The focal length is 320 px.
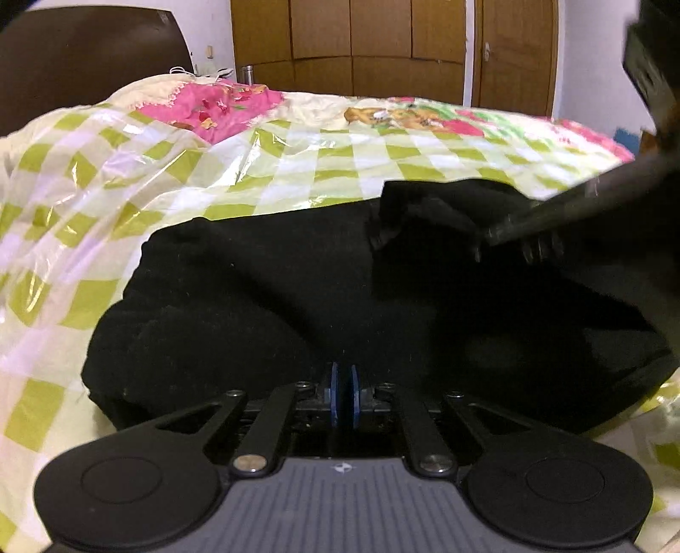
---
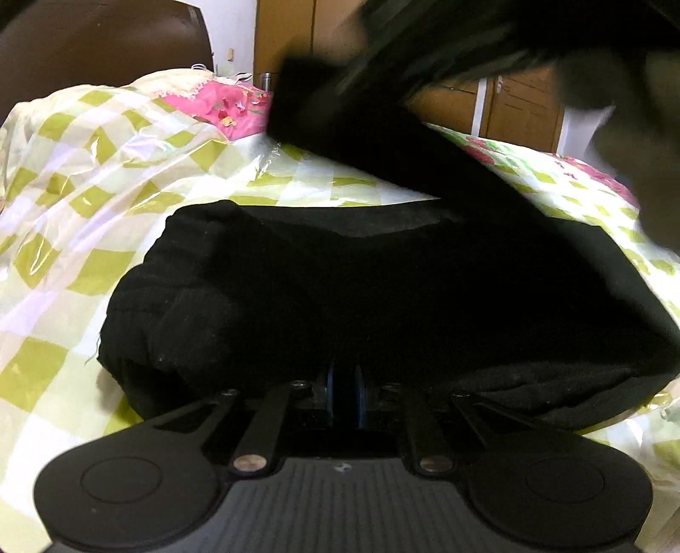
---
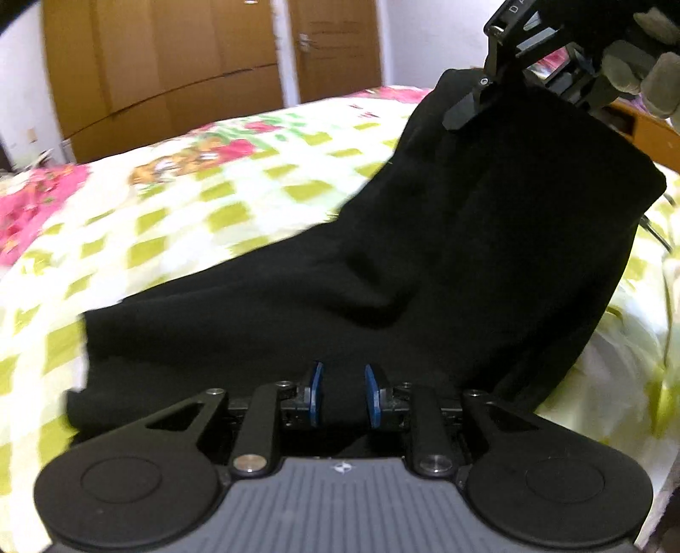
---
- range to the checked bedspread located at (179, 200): 43.3 cm
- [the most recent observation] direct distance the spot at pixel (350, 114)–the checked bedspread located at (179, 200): 53.3 cm
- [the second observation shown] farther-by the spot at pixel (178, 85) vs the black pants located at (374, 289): 38.9 cm
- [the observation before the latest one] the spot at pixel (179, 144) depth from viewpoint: 41.8 cm
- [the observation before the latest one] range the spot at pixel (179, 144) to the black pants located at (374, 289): 43.9 cm
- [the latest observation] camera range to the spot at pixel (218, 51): 153.2 cm
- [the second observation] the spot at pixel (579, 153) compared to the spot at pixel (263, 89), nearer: the spot at pixel (263, 89)
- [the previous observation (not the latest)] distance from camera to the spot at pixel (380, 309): 16.8 cm
